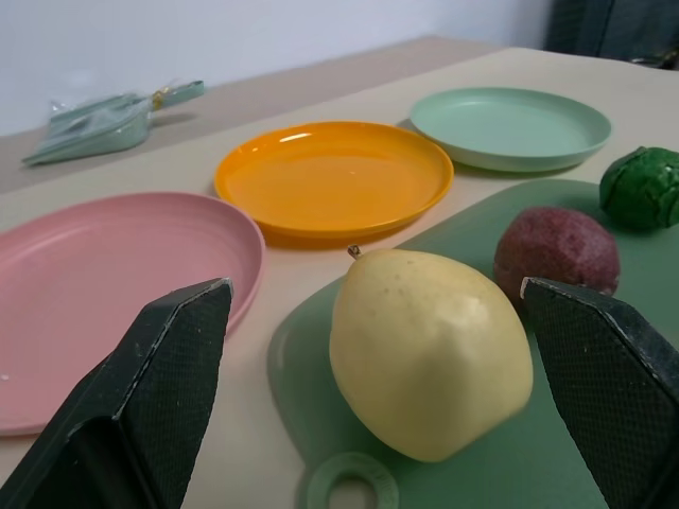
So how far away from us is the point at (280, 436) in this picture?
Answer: 17.9 cm
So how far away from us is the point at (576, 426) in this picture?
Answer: 8.0 cm
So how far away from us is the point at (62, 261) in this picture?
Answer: 28.5 cm
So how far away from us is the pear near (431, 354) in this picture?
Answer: 13.5 cm
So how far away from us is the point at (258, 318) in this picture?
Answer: 23.7 cm
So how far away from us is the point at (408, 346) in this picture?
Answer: 13.8 cm
